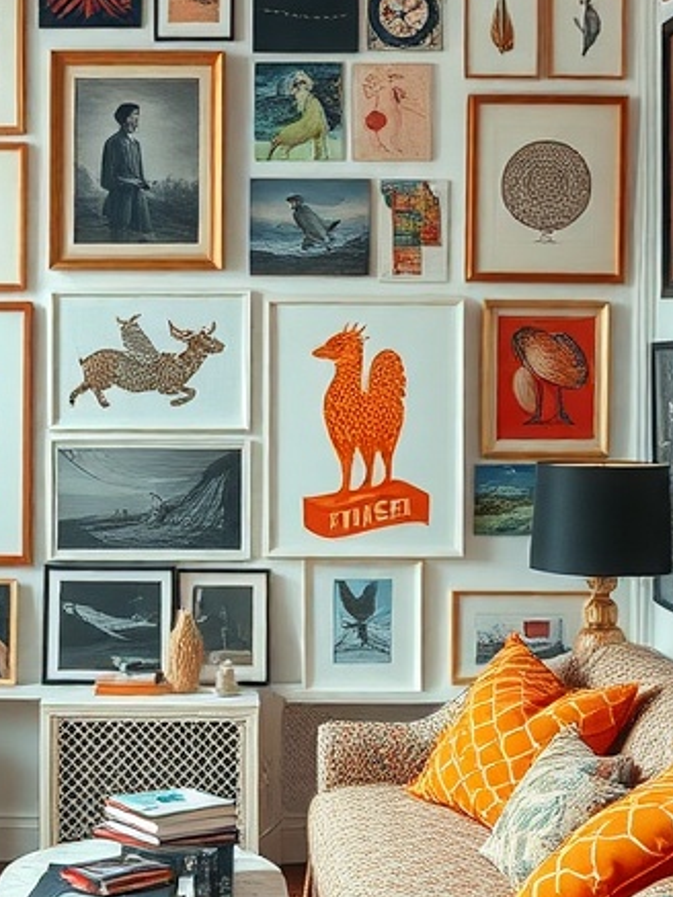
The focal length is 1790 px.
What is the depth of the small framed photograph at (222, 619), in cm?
544.1
